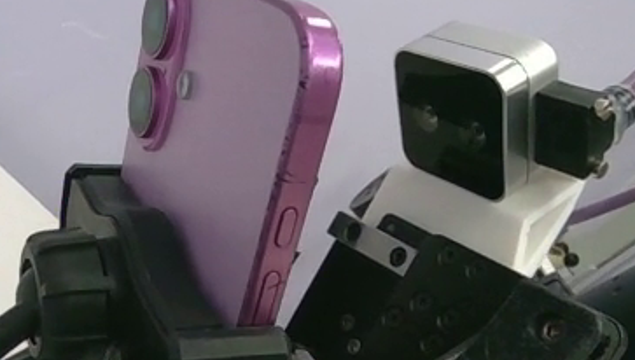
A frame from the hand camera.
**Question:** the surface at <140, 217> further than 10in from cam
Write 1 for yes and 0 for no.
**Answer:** 0

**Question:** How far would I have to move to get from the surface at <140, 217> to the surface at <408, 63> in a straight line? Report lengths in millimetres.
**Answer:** 108mm

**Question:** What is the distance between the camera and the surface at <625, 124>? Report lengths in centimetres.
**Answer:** 22.1cm

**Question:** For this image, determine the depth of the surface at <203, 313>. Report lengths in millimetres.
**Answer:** 136mm

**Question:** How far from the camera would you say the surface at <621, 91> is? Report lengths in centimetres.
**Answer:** 22.3cm

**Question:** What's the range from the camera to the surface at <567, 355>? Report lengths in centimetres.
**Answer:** 17.4cm

